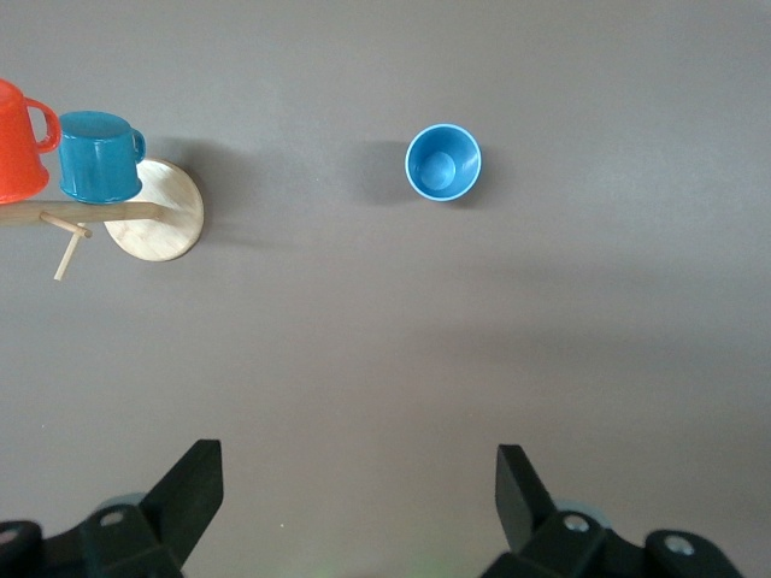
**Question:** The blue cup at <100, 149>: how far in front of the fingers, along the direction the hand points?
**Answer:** 29.2 centimetres

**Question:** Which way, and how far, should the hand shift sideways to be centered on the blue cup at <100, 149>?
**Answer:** left 26.5 centimetres

